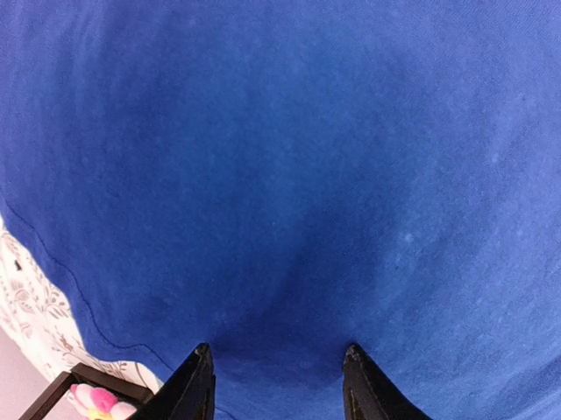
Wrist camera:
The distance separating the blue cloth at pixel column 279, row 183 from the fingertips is 2.4 in.
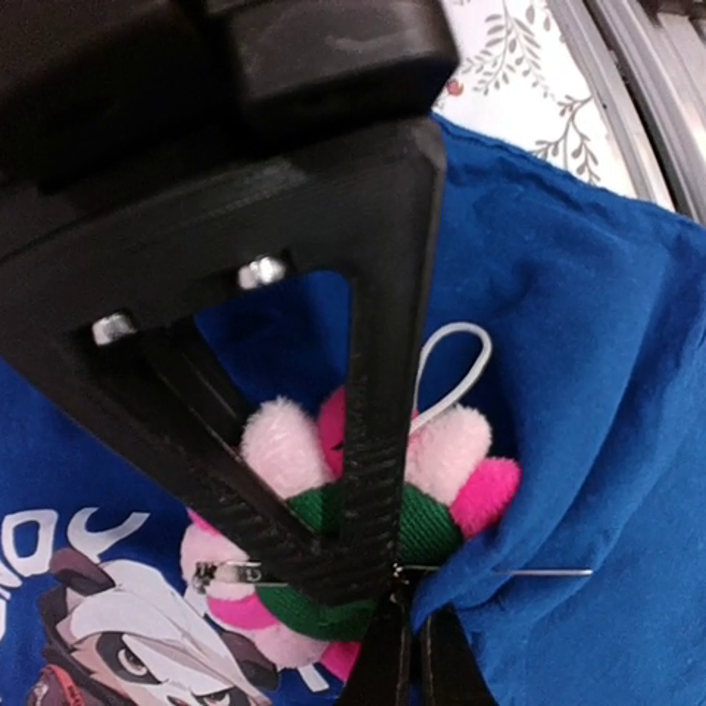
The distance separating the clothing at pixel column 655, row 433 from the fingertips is 3.4 in.
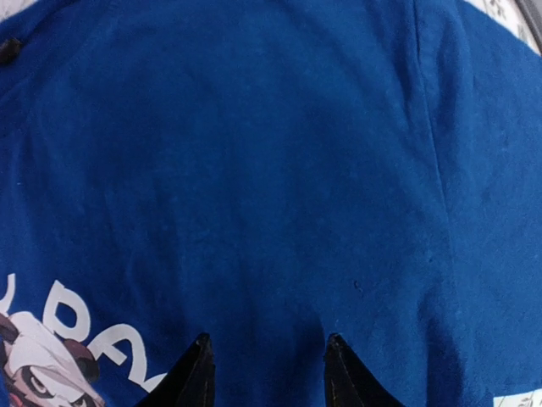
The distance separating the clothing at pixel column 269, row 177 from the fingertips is 2.4 in.
